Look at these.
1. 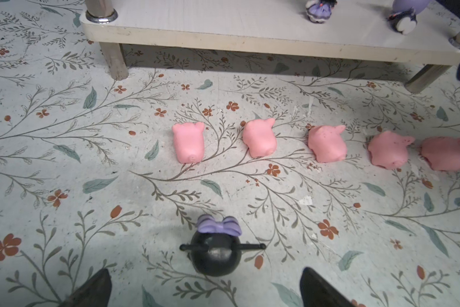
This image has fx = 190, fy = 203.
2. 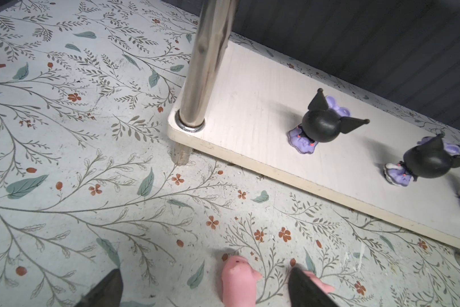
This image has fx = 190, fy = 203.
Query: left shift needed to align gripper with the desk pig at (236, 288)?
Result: no
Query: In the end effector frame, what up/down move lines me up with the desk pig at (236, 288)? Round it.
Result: 7 centimetres down
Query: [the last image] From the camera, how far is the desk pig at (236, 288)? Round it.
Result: 17 centimetres
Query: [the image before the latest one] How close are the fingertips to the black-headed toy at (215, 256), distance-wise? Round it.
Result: 3 centimetres
